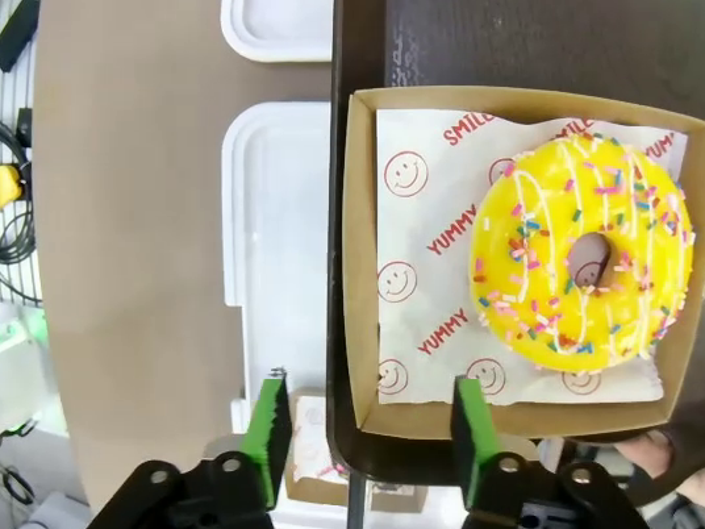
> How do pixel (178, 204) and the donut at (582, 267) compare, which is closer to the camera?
The donut at (582, 267).
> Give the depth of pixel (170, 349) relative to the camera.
~47 cm.
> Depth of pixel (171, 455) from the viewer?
~50 cm.
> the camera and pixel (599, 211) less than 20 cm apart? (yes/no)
Yes.
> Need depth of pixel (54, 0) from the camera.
~40 cm.
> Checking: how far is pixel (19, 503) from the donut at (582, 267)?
~273 cm.
